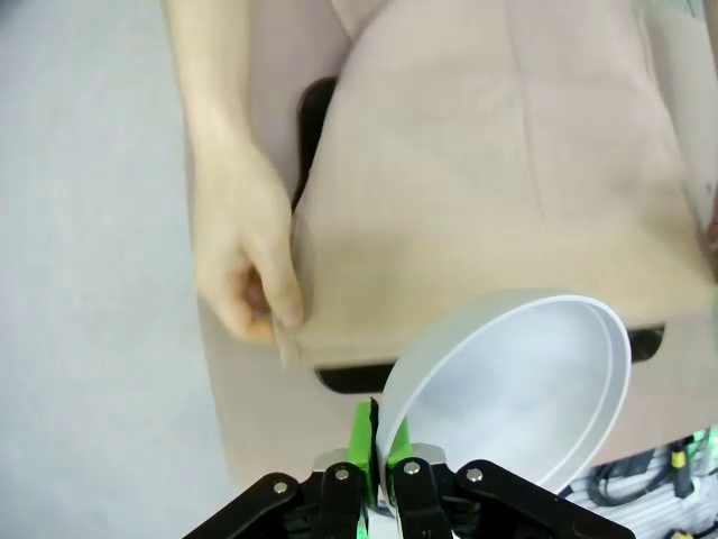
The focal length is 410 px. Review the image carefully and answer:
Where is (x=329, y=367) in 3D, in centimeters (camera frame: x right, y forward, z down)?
(-2.3, 39.7, 8.9)

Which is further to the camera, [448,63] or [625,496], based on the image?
[625,496]

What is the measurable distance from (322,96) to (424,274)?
19.3cm

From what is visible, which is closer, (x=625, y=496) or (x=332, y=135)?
(x=332, y=135)

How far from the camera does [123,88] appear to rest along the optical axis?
44.6cm

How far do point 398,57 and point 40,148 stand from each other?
0.511 m

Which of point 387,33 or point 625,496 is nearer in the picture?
point 387,33

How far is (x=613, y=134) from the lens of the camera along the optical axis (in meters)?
0.370

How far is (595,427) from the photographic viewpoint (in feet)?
0.539

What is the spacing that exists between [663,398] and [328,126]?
61.4cm

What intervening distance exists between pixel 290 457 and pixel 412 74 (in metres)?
0.416

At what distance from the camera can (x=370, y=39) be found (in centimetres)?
33.3

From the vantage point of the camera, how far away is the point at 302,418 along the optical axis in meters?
0.415

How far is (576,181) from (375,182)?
0.214 metres

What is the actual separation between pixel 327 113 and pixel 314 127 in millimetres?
19

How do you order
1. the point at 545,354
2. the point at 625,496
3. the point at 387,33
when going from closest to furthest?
the point at 545,354 → the point at 387,33 → the point at 625,496

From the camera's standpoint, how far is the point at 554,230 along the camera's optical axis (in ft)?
1.245

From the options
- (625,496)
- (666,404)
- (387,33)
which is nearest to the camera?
(387,33)

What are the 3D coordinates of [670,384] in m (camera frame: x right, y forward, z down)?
(0.492, 0.480, 0.165)

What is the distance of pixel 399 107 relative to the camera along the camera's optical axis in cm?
34.5

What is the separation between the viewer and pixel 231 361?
1.289 feet

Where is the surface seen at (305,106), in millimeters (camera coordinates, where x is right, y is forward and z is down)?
(-44, 355, -160)

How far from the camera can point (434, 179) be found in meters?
0.361
